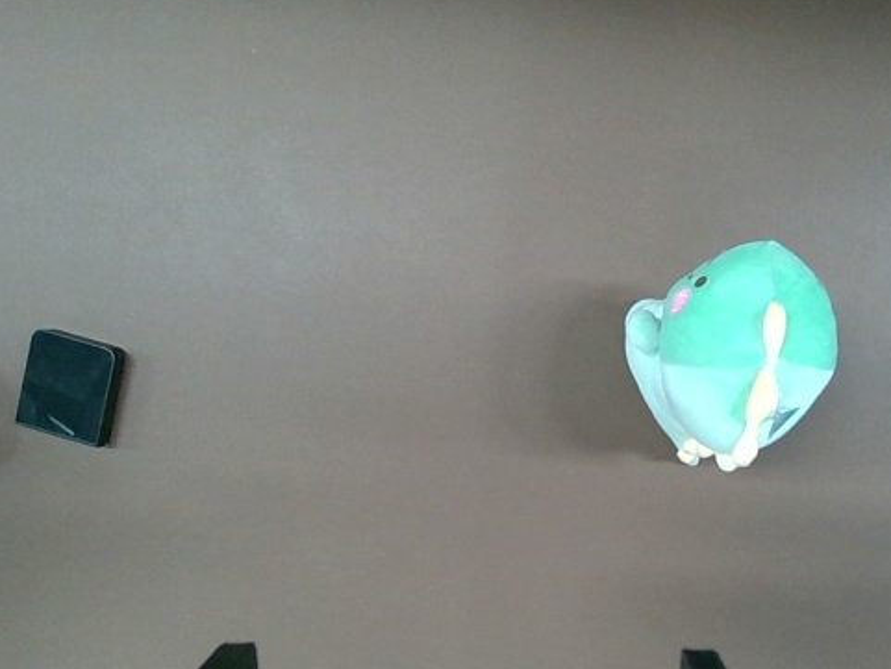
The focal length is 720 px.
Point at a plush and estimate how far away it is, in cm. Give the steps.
Location: (734, 351)
Opposite edges: (691, 270), (787, 433)
Apparent span = √((787 − 691)² + (433 − 270)²) = 189 px
Actual span ≈ 11.1 cm
Distance from the camera = focal length × actual span / apparent span = 720 × 11.1 / 189 = 42.3 cm
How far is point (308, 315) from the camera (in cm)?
58.7
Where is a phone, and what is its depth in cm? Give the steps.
Location: (69, 386)
Opposite edges: (61, 436), (80, 338)
Apparent span = √((80 − 61)² + (436 − 338)²) = 100 px
Actual span ≈ 8.4 cm
Distance from the camera = focal length × actual span / apparent span = 720 × 8.4 / 100 = 60.5 cm
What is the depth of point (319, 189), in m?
0.577
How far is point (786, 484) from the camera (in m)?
0.585
